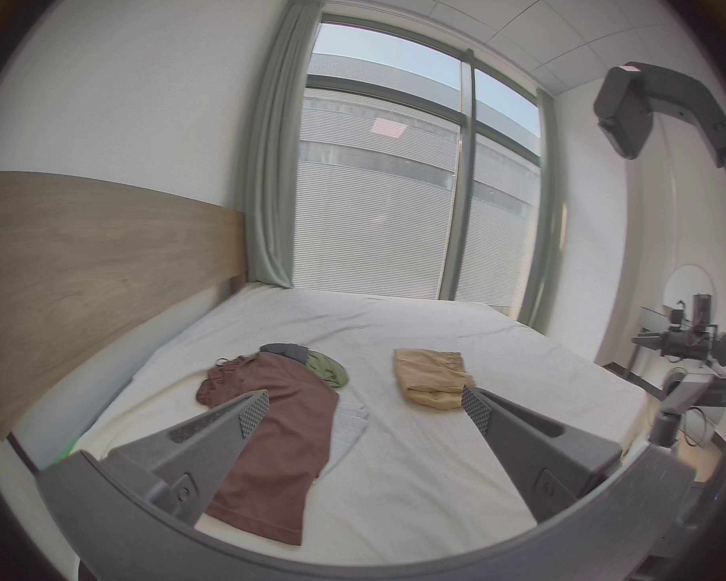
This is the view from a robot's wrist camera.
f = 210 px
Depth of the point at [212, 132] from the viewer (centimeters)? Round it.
Around 70 cm.

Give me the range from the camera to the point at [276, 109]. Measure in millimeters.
Its depth is about 1006 mm.

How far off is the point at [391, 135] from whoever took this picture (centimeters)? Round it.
I'd estimate 142 cm.

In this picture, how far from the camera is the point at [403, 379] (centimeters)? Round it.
Depth: 53 cm.

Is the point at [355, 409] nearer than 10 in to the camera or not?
No.

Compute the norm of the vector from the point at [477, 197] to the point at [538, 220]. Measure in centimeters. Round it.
Roughly 77 cm in a straight line.

